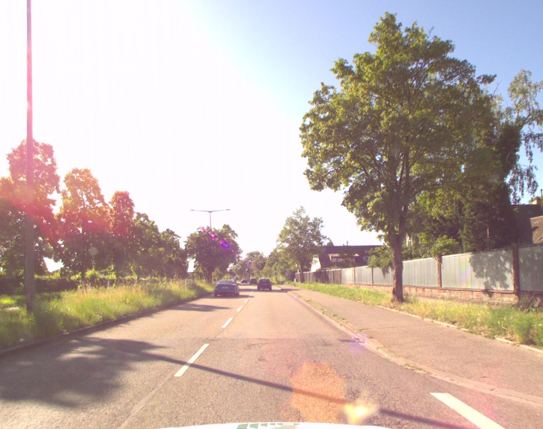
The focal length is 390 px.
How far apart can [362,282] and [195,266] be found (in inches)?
932

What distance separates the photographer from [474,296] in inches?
650

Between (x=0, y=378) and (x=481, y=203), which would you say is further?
(x=481, y=203)

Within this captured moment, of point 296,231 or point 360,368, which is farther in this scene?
point 296,231

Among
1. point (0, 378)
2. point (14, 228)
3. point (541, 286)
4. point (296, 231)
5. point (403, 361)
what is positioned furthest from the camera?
point (296, 231)

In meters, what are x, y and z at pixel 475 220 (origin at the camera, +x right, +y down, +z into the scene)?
(9.13, 0.31, 17.78)

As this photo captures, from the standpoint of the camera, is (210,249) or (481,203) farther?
(210,249)

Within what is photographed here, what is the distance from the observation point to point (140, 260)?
226ft

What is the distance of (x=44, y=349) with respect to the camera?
833 centimetres

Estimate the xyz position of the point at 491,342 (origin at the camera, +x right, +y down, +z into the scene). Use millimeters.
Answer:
(4459, 2560, 7655)

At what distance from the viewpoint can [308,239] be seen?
57708 millimetres

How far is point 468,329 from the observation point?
936 cm

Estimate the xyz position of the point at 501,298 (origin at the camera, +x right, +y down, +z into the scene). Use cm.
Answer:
(878, 317, 1470)

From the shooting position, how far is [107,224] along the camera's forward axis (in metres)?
49.7

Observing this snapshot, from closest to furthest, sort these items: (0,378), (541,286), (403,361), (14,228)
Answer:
(0,378), (403,361), (541,286), (14,228)

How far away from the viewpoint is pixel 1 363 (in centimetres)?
692

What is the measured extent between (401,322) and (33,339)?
977cm

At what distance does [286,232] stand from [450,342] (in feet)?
159

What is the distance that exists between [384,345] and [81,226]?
4390 cm

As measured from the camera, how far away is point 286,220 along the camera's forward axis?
196 feet

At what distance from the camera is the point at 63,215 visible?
145ft

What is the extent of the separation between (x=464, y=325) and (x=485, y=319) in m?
0.61

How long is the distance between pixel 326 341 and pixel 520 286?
863 cm
